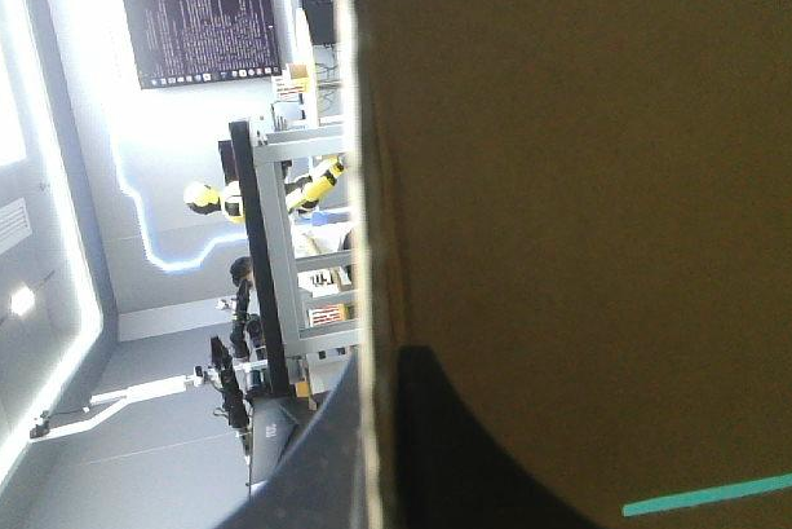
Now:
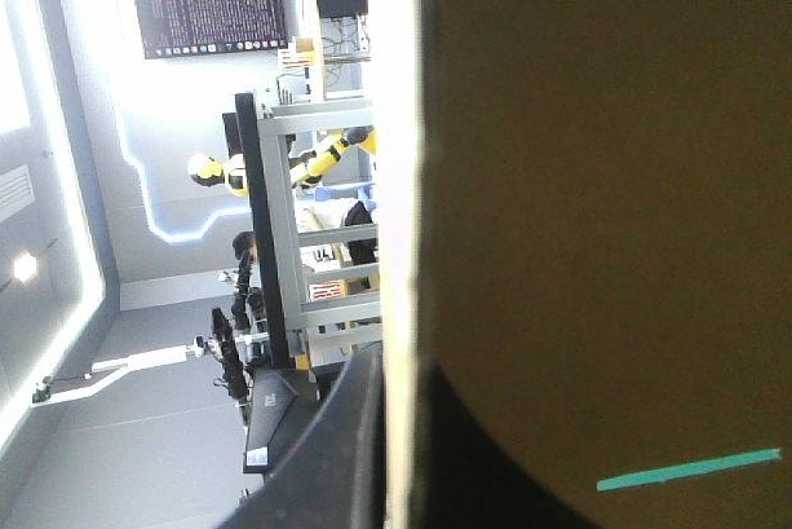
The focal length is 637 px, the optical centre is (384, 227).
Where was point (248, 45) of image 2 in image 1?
[243, 73]
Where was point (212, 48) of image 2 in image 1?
[207, 77]
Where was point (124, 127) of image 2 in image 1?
[120, 157]
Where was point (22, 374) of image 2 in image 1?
[21, 409]
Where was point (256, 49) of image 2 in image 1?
[251, 77]
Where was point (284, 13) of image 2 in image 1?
[278, 41]
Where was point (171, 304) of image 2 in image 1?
[170, 333]
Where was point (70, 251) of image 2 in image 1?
[67, 283]
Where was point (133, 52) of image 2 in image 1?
[129, 83]
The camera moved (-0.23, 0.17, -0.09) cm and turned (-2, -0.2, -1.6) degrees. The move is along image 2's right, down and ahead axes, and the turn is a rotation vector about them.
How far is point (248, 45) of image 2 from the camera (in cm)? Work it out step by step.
Same point in image 1: (243, 73)
Lens distortion: small
Corrected for the turn = (243, 73) rotated by (2, 0.2, 1.6) degrees = (249, 45)
Parallax in x = 249 − 248 = 1 px, too small to triangulate
Estimated depth ≈ 418.6 cm
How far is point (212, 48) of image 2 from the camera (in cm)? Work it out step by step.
Same point in image 1: (207, 77)
Lens distortion: small
Corrected for the turn = (207, 77) rotated by (2, 0.2, 1.6) degrees = (212, 49)
Parallax in y = 49 − 48 = 1 px, too small to triangulate
Estimated depth ≈ 417.6 cm
